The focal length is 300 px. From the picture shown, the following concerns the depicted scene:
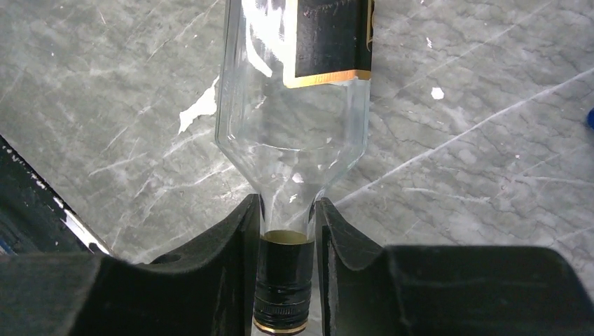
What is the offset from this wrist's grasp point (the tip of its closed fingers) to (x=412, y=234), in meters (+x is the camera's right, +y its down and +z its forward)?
(0.071, 0.021, 0.029)

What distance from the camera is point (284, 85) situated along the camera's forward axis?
0.13m

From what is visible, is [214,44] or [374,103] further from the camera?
[214,44]

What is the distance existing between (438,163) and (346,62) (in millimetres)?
90

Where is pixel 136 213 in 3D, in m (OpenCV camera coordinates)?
(-0.119, 0.034, 0.217)

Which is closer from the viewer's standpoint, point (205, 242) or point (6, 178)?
point (205, 242)

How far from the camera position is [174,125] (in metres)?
0.21

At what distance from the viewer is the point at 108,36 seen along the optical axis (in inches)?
8.69

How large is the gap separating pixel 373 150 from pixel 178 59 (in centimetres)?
14.6

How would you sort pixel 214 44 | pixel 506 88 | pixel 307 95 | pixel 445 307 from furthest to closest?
1. pixel 214 44
2. pixel 506 88
3. pixel 307 95
4. pixel 445 307

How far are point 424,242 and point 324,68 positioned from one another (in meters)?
0.12

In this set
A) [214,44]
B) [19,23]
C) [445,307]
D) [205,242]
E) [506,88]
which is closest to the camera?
[445,307]

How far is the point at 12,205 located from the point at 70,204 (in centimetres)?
5.5

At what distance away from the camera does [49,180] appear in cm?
23.3

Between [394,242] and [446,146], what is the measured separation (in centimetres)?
6.3

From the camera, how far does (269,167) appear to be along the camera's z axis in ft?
0.47

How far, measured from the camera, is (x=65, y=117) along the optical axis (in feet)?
0.75

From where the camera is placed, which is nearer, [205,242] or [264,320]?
[205,242]

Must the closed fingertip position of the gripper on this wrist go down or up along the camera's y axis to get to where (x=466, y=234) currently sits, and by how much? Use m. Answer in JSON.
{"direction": "down", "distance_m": 0.020}

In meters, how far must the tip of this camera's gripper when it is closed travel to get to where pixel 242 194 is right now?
0.06

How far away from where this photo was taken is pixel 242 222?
0.11 metres

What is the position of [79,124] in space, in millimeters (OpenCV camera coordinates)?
(-168, -31, 227)

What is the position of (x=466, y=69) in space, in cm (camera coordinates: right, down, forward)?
(9.3, -5.5, 17.1)

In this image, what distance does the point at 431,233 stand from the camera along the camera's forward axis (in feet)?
0.58

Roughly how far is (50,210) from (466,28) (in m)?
0.32

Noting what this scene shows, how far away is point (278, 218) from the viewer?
0.14 m

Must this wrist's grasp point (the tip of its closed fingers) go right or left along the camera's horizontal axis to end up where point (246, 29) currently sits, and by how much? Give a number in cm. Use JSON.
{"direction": "left", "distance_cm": 1.8}
